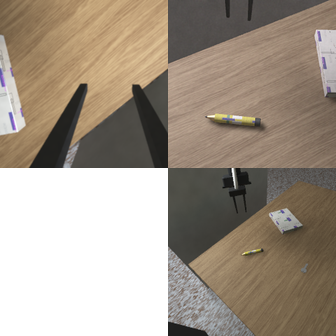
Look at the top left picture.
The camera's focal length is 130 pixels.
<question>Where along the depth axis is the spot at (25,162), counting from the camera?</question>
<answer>12.1 in</answer>
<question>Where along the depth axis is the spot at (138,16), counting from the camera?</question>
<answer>7.6 in</answer>
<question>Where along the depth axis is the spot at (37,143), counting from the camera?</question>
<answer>11.5 in</answer>
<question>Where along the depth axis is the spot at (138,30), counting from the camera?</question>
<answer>7.8 in</answer>
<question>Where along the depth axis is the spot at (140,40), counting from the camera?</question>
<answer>8.0 in</answer>
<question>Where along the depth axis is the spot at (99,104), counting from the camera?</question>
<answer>9.7 in</answer>
